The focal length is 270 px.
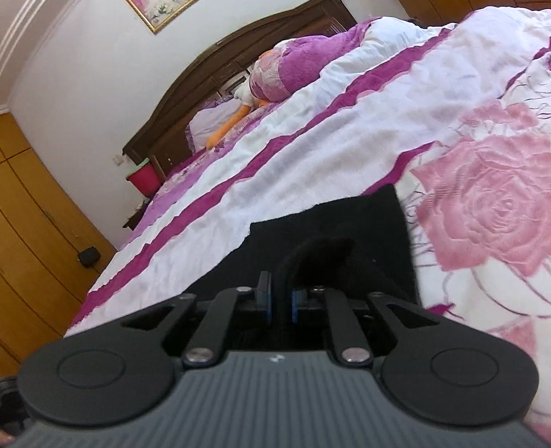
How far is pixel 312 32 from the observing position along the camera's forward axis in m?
1.535

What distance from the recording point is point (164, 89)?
1.766 meters

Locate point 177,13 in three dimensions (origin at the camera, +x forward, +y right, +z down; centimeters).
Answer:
(146.3, -75.6, -159.3)

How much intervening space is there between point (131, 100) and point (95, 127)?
454 mm

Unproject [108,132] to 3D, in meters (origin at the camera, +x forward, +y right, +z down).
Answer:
(1.891, -1.455, -0.776)

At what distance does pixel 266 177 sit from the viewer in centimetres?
32.3

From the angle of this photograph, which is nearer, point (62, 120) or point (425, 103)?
point (425, 103)

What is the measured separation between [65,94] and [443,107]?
2765 mm

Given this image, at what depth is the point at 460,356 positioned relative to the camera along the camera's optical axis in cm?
4.8

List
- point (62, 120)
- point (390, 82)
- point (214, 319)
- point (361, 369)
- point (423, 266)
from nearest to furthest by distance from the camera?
1. point (361, 369)
2. point (214, 319)
3. point (423, 266)
4. point (390, 82)
5. point (62, 120)

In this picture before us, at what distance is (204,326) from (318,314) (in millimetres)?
40

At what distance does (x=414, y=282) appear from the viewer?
0.119 metres

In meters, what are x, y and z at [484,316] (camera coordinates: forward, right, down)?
(0.081, 0.086, 0.039)

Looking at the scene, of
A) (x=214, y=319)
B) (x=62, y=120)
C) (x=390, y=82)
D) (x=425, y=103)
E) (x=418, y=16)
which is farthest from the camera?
(x=62, y=120)

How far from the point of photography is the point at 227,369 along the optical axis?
0.053 metres

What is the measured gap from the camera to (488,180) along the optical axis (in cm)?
11.9

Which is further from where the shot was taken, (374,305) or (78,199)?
(78,199)

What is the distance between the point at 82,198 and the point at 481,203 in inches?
115.18

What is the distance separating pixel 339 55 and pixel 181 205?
64.4cm

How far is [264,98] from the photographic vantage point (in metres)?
1.080

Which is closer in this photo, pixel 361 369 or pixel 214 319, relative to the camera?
pixel 361 369

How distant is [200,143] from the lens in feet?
5.684

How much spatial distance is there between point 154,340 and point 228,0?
7.234 feet
